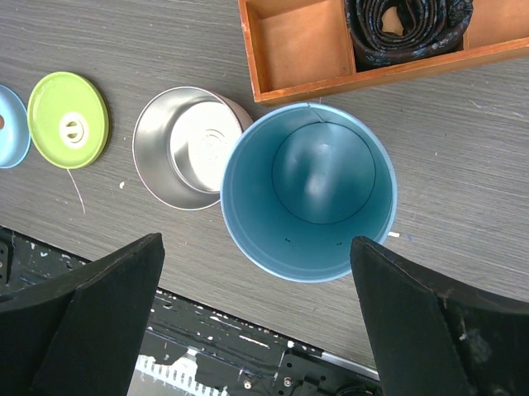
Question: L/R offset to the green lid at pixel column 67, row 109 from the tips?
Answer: 9.1 inches to the left, more or less.

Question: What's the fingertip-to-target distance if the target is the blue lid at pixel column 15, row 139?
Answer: Looks like 16.4 inches.

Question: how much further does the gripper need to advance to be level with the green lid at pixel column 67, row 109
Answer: Roughly 10.0 inches ahead of the tips.

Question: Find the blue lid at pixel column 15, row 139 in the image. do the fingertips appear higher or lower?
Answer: In the image, the fingertips appear lower than the blue lid at pixel column 15, row 139.

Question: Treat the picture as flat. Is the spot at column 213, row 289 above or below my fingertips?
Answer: In the picture, the spot at column 213, row 289 is below the fingertips.

